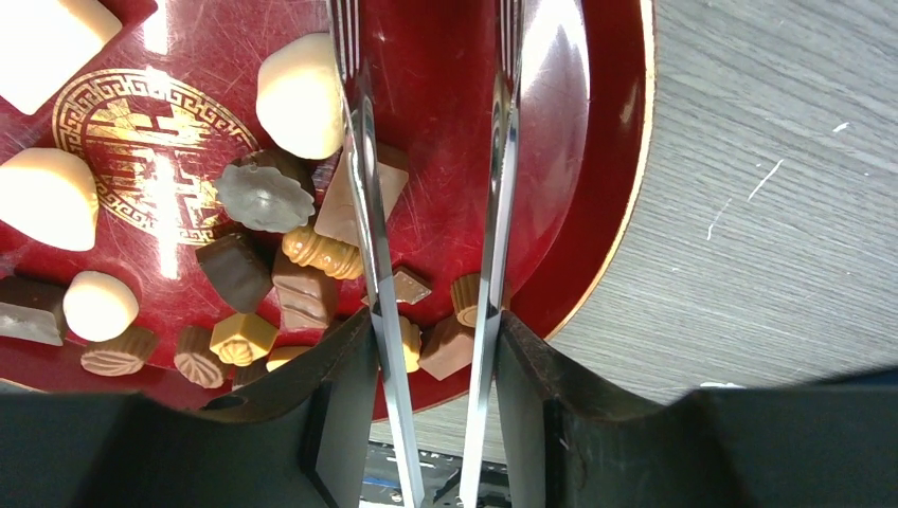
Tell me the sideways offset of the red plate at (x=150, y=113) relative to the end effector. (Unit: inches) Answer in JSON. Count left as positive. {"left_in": 3.5}
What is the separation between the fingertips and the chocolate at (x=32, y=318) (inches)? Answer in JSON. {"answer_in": 6.8}
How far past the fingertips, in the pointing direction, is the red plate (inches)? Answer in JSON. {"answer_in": 1.7}
